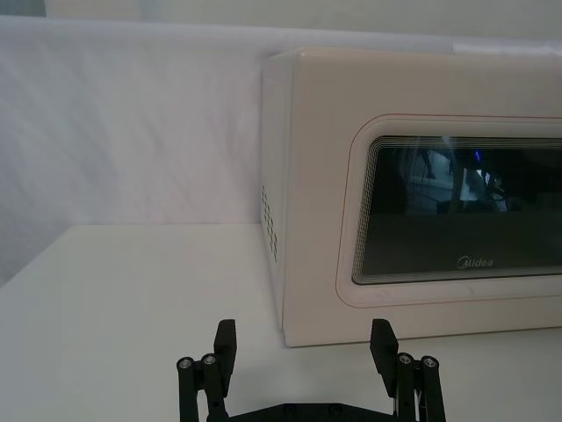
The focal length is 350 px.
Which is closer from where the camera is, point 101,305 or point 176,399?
point 176,399

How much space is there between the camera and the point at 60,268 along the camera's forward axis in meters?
0.414

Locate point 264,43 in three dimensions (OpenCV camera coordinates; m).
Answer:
(-0.026, -0.223, 0.461)

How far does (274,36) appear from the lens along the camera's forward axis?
0.462 meters

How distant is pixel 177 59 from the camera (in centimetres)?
45.8

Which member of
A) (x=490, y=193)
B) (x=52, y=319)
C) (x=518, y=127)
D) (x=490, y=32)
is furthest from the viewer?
(x=490, y=32)

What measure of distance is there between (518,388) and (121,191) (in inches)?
20.65

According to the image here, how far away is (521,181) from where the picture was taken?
27.0 cm

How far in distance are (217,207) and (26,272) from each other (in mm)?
256

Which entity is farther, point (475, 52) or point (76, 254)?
point (475, 52)

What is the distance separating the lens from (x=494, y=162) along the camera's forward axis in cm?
25.9

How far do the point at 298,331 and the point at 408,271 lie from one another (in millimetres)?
105

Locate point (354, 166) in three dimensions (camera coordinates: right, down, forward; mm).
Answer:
(48, -30, 237)

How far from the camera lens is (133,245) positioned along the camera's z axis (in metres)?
0.476

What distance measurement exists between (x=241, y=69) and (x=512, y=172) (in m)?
0.351

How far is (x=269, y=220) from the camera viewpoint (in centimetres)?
40.1

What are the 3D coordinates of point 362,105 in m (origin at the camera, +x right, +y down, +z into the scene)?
(0.049, -0.067, 0.220)

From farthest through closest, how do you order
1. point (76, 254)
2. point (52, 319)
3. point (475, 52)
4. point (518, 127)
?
point (475, 52)
point (76, 254)
point (52, 319)
point (518, 127)

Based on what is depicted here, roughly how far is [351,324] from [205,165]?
32.9cm

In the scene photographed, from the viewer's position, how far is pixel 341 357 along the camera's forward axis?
0.966 feet

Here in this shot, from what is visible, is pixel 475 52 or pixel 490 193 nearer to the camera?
pixel 490 193

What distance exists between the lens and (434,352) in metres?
0.301

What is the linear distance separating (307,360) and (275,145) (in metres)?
0.192
